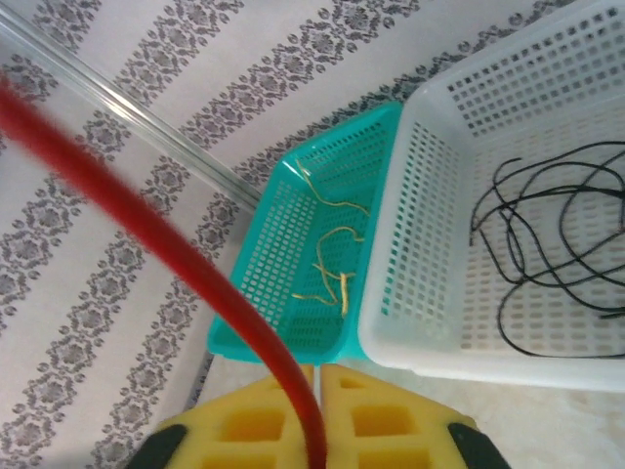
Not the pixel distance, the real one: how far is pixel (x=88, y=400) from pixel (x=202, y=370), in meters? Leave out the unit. 0.20
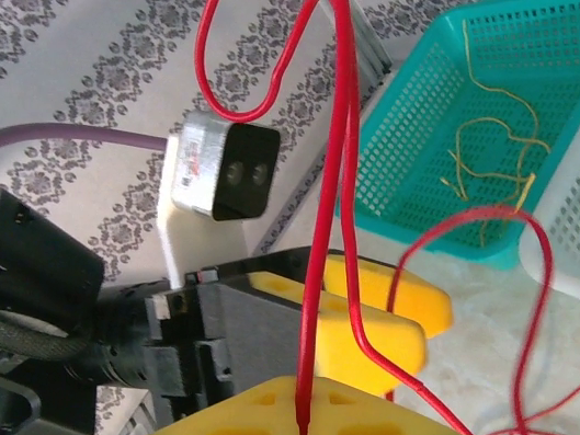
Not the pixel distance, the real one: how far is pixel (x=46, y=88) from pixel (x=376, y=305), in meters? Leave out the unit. 0.55
